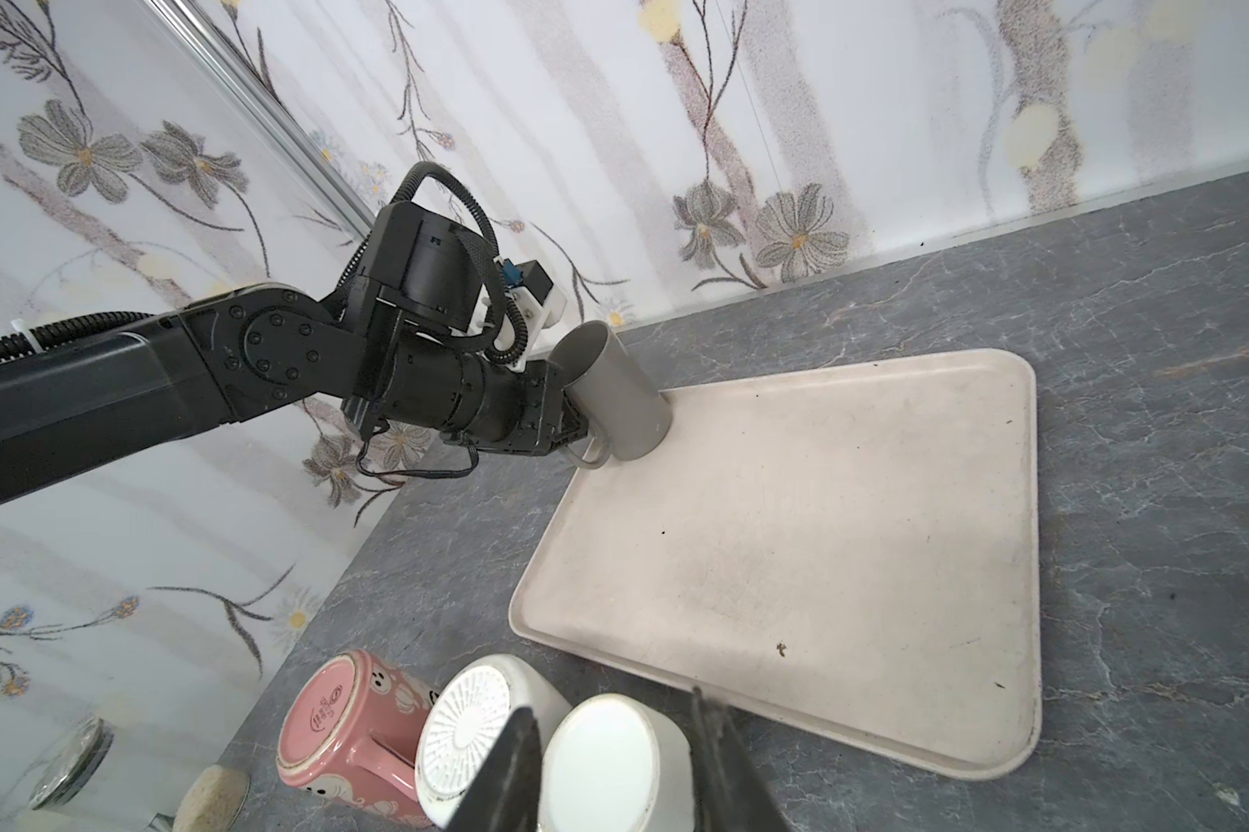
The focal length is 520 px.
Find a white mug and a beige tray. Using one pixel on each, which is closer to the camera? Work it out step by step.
White mug: at (498, 685), depth ≈ 32.3 cm
Beige tray: at (803, 564), depth ≈ 35.6 cm
Compare the depths: 32.3 < 35.6
Closer to the camera: white mug
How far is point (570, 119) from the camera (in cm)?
58.6
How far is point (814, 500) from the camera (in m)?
0.382
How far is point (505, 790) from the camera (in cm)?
7.1
